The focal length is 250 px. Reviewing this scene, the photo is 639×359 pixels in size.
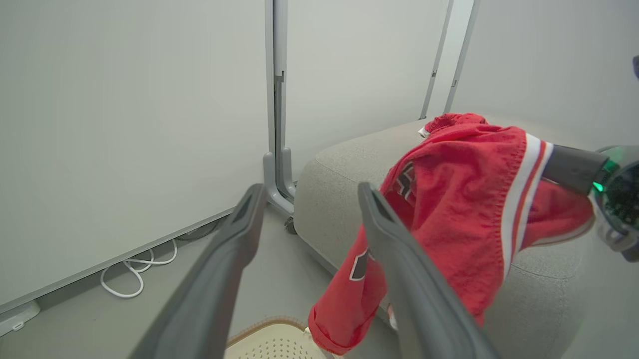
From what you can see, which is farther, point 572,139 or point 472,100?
point 472,100

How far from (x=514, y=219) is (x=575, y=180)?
0.133 feet

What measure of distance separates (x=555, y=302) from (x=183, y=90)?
79.1 cm

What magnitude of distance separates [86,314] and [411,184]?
0.796 metres

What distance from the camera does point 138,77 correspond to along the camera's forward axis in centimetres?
51.3

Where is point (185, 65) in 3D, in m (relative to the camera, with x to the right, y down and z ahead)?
(-0.318, -0.255, 0.569)

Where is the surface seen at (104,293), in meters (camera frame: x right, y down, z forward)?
(-0.554, 0.315, 0.599)

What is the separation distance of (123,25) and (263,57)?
0.332 meters

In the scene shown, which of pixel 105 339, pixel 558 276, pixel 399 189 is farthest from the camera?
pixel 105 339

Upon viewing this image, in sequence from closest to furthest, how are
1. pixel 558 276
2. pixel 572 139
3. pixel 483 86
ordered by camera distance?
pixel 558 276
pixel 572 139
pixel 483 86

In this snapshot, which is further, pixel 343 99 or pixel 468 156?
pixel 343 99

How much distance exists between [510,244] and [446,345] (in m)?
0.138

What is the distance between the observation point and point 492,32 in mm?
1150

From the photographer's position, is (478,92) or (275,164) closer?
(275,164)

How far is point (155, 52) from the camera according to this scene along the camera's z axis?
51.8cm

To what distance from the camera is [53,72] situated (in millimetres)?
417

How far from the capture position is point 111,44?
0.462 meters

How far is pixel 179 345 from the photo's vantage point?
0.049m

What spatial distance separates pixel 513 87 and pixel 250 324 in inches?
57.55

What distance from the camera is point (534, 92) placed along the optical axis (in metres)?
1.084

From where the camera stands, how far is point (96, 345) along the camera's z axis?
49.2cm

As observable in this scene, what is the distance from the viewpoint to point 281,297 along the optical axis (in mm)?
629

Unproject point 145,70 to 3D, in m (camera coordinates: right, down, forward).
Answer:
(-0.380, -0.223, 0.517)
